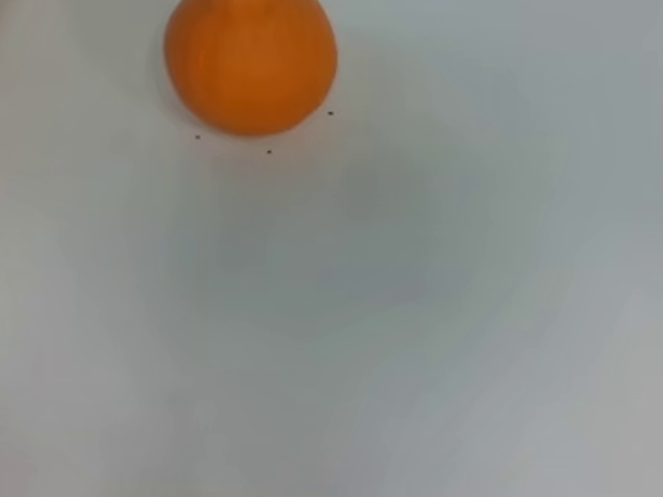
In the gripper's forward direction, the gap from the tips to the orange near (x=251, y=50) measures 33 centimetres.
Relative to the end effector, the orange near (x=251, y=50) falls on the left.
